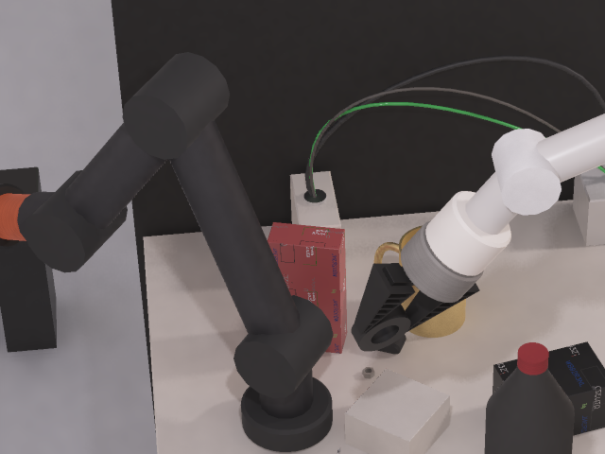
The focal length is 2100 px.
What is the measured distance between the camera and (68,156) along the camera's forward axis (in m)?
4.361

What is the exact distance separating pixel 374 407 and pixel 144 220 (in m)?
0.478

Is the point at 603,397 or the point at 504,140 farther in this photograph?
the point at 603,397

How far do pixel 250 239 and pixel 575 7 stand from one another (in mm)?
561

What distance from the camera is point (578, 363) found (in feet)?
7.859

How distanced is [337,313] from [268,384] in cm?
17.7

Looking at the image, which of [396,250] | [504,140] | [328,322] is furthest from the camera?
[396,250]

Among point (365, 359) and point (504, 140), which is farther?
point (365, 359)

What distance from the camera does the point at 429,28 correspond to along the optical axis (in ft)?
8.381

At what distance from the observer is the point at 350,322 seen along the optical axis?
256.1cm

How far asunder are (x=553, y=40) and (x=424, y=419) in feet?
1.732

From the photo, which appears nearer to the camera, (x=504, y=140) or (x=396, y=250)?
(x=504, y=140)

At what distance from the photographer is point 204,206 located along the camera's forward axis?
2240 mm

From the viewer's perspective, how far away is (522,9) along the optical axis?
255.1 centimetres

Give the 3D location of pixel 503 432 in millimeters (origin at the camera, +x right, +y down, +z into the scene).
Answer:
(198, 203, 2073)

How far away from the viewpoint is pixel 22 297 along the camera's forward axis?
12.501ft

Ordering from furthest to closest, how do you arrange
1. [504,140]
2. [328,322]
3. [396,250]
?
[396,250] → [328,322] → [504,140]

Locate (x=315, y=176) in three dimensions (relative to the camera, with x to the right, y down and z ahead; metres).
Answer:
(0.016, -0.064, 2.648)

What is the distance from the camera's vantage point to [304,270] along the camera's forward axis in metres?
2.444

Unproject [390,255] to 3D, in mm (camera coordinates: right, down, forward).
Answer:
(112, 36, 2657)

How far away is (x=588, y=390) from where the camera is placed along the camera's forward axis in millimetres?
2361

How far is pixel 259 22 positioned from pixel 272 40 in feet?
0.102

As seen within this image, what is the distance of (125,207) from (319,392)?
312mm
